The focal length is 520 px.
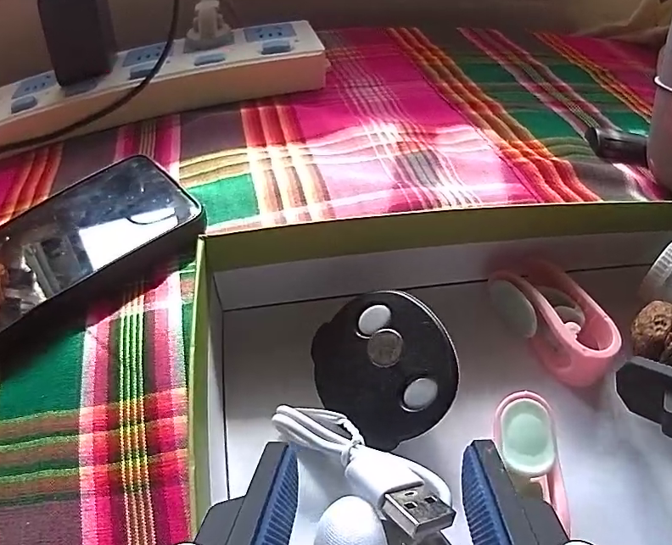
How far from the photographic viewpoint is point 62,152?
10.96 inches

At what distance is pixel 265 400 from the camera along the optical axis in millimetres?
156

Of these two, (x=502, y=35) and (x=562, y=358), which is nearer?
(x=562, y=358)

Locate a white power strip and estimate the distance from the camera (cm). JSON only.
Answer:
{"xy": [187, 86], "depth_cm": 29.1}

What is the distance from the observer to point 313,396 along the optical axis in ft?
0.513

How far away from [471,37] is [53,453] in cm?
41.4

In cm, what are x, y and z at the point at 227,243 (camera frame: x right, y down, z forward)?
(-3.4, -0.9, 16.0)

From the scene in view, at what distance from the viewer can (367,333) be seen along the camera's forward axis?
14.9 cm

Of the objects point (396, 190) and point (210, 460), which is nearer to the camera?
point (210, 460)

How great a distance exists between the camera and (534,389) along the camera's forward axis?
0.156 meters

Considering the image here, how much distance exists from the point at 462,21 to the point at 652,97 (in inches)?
7.89

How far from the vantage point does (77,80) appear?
0.291 metres

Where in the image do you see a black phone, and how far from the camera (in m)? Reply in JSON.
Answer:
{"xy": [39, 273], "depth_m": 0.188}

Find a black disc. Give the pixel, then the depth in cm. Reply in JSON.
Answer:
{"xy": [384, 366], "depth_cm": 14.3}

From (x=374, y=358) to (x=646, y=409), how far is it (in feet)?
0.276

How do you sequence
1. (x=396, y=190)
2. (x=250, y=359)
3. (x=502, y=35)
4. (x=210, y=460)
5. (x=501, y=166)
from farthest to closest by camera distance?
(x=502, y=35) → (x=501, y=166) → (x=396, y=190) → (x=250, y=359) → (x=210, y=460)

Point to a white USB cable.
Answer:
[378,485]

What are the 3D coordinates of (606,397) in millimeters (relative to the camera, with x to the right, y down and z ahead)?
(89, 40, 153)

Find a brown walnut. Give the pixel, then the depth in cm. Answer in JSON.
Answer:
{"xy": [663, 330], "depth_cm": 14.5}

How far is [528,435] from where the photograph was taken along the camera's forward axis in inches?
4.81

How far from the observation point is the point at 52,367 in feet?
0.549

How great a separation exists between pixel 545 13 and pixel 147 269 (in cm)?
47.0
